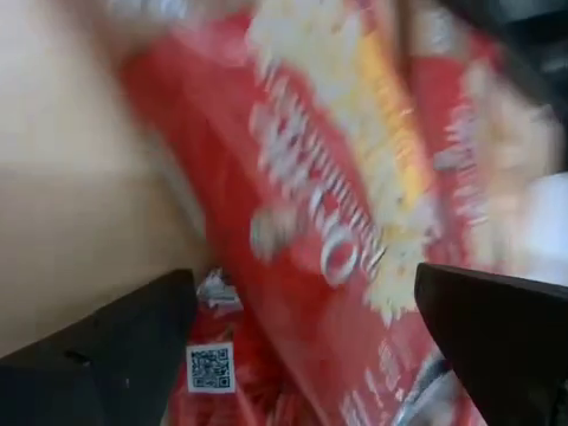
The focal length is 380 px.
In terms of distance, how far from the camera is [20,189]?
0.256 ft

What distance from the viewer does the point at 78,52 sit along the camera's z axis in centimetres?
8.9

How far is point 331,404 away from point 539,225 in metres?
0.405

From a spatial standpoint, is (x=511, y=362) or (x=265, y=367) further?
(x=265, y=367)

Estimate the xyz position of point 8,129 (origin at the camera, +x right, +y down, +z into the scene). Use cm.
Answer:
(-5.7, -1.7, 7.7)

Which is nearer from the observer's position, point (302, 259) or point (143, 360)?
point (143, 360)

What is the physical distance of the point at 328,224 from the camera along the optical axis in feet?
0.370

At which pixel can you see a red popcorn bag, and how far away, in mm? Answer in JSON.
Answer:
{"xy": [340, 201], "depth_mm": 116}

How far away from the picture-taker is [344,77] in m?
0.122

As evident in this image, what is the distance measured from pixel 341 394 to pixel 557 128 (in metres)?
0.532

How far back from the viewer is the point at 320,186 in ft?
0.366

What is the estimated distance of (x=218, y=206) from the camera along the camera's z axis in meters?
0.098

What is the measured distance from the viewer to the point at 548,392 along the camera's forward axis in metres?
0.062

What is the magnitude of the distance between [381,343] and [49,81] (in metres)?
0.118

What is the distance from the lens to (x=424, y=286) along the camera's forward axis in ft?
0.331

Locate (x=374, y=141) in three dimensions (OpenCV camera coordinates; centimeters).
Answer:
(3.0, -2.4, 13.0)

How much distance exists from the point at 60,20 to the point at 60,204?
0.138 ft
